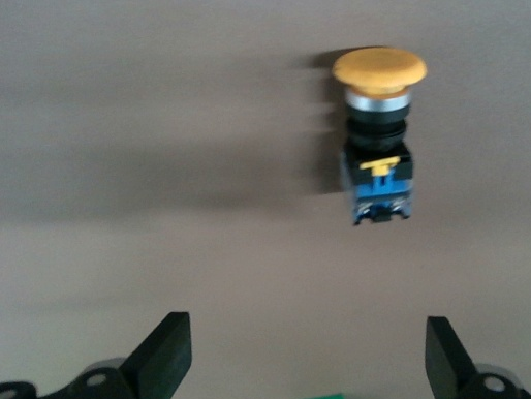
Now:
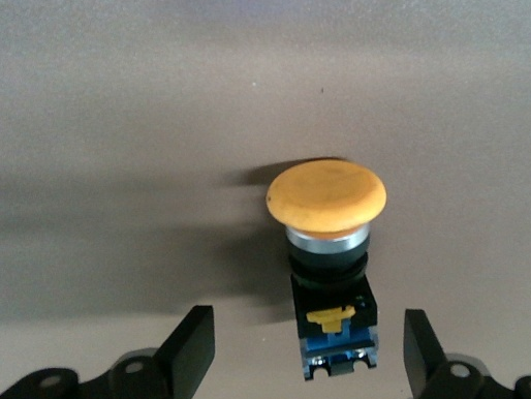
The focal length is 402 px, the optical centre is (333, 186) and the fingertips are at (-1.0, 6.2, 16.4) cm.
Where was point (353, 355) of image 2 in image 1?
[392, 208]
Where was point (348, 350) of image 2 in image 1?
[389, 200]
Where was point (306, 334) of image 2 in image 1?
[358, 182]
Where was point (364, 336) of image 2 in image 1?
[402, 189]
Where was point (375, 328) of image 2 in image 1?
[411, 182]
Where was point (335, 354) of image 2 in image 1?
[378, 203]
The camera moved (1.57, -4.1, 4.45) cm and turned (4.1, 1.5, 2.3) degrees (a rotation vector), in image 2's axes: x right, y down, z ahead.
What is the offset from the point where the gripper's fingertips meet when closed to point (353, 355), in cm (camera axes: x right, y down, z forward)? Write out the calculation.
Match in image 1: (392, 208)
Lens distortion: small
Without the rotation = (392, 208) rotated by (-4.1, -1.5, -2.3) degrees = (383, 235)
Shift in y = 235 − 355 = -120 px
Pixels from centre = 235 − 186 = 49 px
Depth = (focal length × move down − pixels from centre × move ahead) / shift = (402 × (-4.1) − 49 × 4.45) / (-120) = (-1648.2 − 218.05) / (-120) = -1866.25 / (-120) = 15.6 cm
Right of the camera = (x − centre x) × depth / focal length = (353 − 333) × 15.6 / 402 = 0.8 cm
Down from the camera = (y − centre y) × depth / focal length = (355 − 186) × 15.6 / 402 = 6.6 cm
From the fingertips = (right, down, depth) − fingertips = (0.8, 6.6, 15.6) − (-1.0, 6.2, 16.4) = (1.8, 0.4, -0.8) cm
Would the fingertips close on that exact spot? yes
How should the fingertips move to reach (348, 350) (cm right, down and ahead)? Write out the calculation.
Match in image 1: (389, 200)
Lens distortion: small
Without the rotation = (389, 200) rotated by (-4.1, -1.5, -2.3) degrees = (380, 227)
Shift in y = 227 − 350 = -123 px
Pixels from centre = 227 − 186 = 41 px
Depth = (focal length × move down − pixels from centre × move ahead) / shift = (402 × (-4.1) − 41 × 4.45) / (-123) = (-1648.2 − 182.45) / (-123) = -1830.65 / (-123) = 14.9 cm
Right of the camera = (x − centre x) × depth / focal length = (348 − 333) × 14.9 / 402 = 0.6 cm
Down from the camera = (y − centre y) × depth / focal length = (350 − 186) × 14.9 / 402 = 6.1 cm
From the fingertips = (right, down, depth) − fingertips = (0.6, 6.1, 14.9) − (-1.0, 6.2, 16.4) = (1.6, -0.1, -1.5) cm
Would the fingertips close on that exact spot? yes
